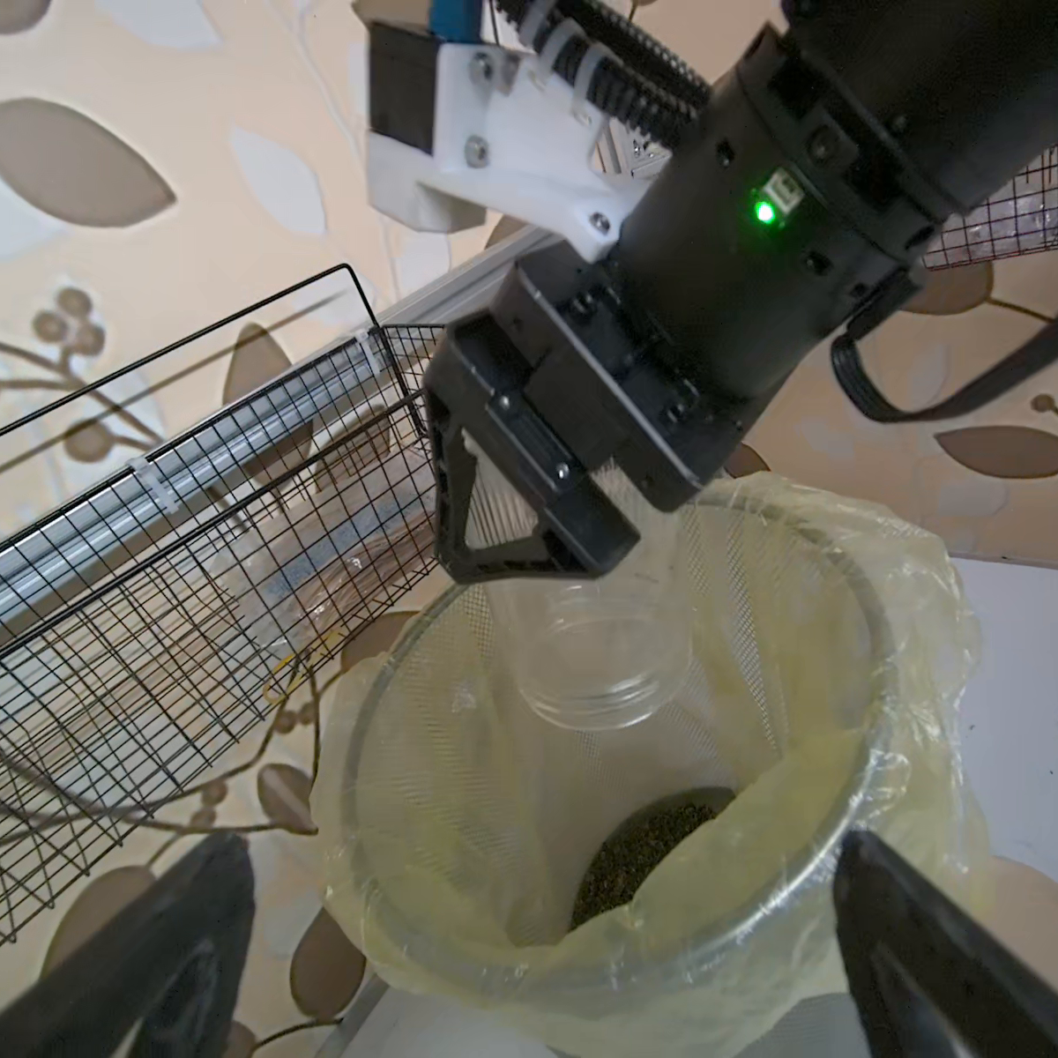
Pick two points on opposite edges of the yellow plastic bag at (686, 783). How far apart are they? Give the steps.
Physical size ≈ 26.8 cm
Edges: (340, 922), (969, 671)
Size in the image = √((969 − 340)² + (922 − 671)²) = 677 px
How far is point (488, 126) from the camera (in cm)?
16.5
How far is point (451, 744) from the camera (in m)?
0.361
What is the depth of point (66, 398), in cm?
31.1
